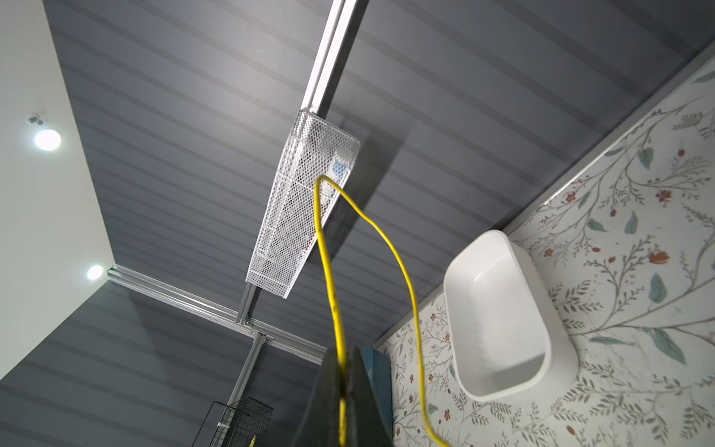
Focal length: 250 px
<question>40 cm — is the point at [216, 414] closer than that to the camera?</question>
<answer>No.</answer>
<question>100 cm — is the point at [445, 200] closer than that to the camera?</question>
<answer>Yes.</answer>
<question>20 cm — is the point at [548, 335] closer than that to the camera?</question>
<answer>No.</answer>
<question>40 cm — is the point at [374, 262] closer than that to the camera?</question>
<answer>No.</answer>
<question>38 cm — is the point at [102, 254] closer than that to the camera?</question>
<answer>No.</answer>
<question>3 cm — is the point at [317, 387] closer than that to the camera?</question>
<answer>No.</answer>
